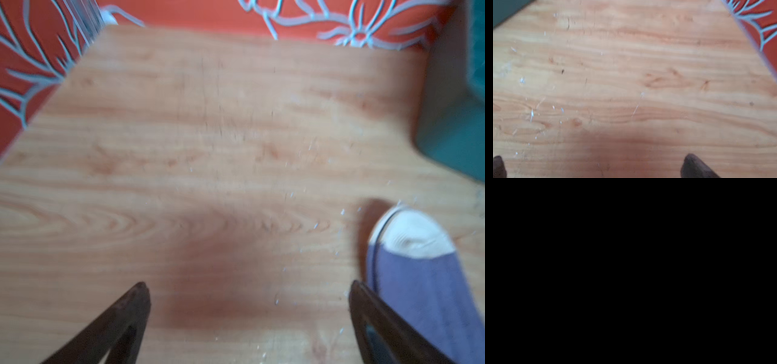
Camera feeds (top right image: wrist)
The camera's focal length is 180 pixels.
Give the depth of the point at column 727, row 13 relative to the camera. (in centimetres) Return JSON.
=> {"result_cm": 36.7}
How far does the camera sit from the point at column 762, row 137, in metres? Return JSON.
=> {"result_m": 0.242}
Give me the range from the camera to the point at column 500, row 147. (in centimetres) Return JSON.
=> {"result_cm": 15.6}
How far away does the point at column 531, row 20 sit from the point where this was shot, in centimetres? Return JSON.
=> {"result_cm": 24.0}
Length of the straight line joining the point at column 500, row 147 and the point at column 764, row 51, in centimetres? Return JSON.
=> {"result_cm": 45.4}
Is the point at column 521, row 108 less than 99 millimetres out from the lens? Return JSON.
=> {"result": false}
